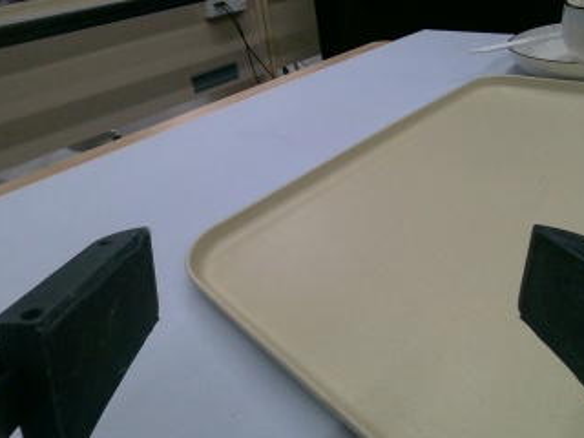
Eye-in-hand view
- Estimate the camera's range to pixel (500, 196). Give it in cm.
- 25.2 cm
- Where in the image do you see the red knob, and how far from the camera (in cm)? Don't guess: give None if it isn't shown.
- None
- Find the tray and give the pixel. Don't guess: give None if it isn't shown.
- (417, 210)
